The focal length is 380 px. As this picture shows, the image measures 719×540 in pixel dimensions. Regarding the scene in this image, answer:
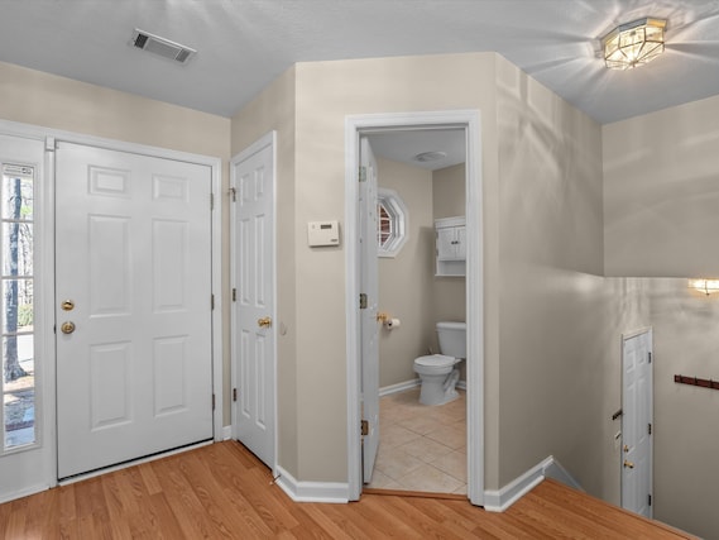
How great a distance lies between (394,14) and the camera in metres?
1.75

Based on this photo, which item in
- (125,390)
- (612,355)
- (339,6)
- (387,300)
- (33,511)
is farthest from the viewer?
(387,300)

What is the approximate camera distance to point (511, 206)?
2141 mm

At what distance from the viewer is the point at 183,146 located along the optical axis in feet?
8.92

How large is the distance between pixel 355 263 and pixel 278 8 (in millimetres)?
1244

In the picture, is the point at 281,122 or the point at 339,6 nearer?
the point at 339,6

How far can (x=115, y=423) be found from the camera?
8.06 ft

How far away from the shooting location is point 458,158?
13.2ft

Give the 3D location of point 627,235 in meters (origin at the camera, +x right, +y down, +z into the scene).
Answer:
(2.13, -0.27, 3.02)

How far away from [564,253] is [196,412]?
9.20 feet

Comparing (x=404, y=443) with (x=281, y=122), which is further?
(x=404, y=443)

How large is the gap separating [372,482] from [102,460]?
1681 millimetres

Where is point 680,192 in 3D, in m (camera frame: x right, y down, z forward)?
(2.36, -0.57, 2.79)

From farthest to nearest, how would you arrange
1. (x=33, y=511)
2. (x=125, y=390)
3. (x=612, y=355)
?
(x=612, y=355) → (x=125, y=390) → (x=33, y=511)

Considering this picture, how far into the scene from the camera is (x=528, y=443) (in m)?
2.26

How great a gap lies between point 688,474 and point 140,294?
193 inches

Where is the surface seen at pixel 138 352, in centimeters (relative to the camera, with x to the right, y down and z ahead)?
(-146, 54, 254)

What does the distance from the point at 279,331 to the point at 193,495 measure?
1.01m

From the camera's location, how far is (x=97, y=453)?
2.39 m

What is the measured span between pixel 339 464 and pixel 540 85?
101 inches

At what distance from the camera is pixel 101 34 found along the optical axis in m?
1.91

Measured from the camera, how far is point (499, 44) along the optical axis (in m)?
1.98

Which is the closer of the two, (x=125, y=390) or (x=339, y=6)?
(x=339, y=6)
